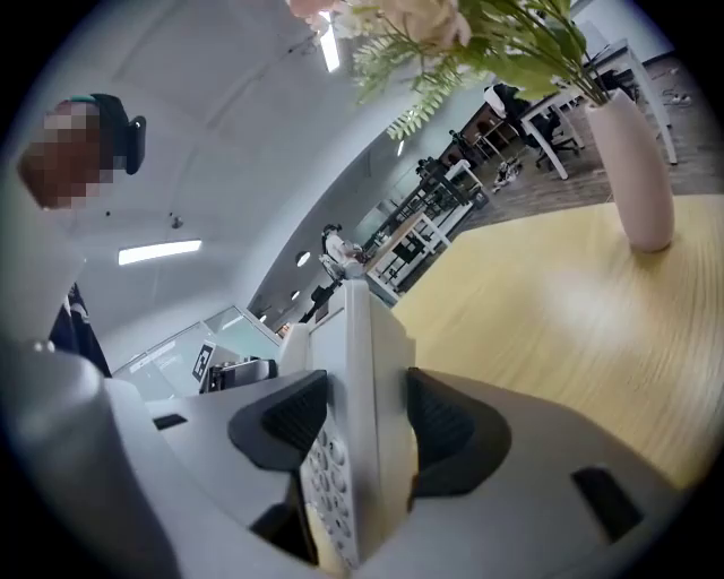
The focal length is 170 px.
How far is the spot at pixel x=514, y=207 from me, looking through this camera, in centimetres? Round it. 156cm.
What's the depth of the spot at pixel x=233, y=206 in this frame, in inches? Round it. 114in.
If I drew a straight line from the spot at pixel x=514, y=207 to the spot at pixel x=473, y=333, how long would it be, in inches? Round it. 93in.
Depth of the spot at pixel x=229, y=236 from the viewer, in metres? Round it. 3.08m.
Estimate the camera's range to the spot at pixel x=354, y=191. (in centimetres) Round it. 493cm.
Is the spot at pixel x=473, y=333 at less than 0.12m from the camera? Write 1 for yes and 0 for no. 0
